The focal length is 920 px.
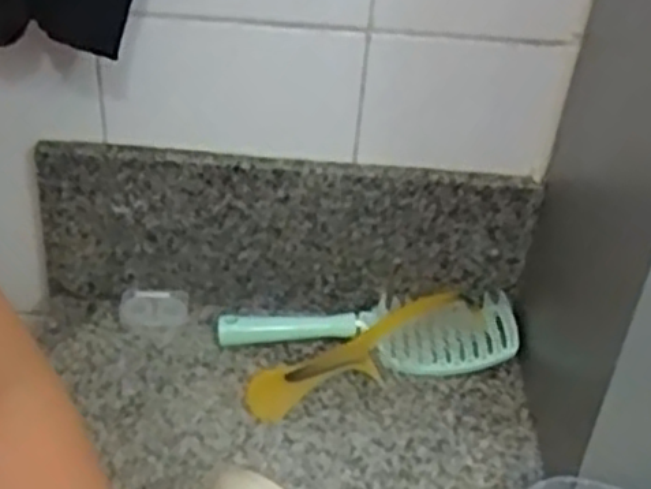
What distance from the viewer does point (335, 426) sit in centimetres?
71.5

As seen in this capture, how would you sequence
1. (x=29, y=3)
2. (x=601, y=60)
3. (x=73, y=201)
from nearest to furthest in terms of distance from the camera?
(x=29, y=3) < (x=601, y=60) < (x=73, y=201)

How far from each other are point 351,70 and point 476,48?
9.5cm

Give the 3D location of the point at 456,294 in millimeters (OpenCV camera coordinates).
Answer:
(112, 43, 789)

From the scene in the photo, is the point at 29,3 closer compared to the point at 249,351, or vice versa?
the point at 29,3

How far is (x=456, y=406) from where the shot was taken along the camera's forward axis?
74.0 centimetres

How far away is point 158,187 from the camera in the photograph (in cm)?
73.5

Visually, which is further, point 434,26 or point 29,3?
point 434,26

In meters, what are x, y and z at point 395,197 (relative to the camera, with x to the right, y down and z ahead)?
(0.056, -0.038, 0.742)

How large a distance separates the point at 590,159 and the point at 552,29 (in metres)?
0.11

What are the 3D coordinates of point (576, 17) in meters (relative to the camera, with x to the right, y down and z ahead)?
(0.182, -0.165, 0.665)

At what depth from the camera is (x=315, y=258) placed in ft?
2.55

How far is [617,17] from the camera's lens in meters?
0.64

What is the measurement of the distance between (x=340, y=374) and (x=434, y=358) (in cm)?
8.0

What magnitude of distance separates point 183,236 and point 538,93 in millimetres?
307

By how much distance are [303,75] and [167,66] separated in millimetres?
101

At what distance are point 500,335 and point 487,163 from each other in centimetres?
14.9

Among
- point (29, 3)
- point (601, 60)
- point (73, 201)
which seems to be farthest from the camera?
point (73, 201)

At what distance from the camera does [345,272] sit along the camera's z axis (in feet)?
2.58

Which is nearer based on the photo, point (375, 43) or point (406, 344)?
point (375, 43)

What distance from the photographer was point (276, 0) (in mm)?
661

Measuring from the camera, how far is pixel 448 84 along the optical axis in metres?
0.70

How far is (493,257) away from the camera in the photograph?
0.77 metres
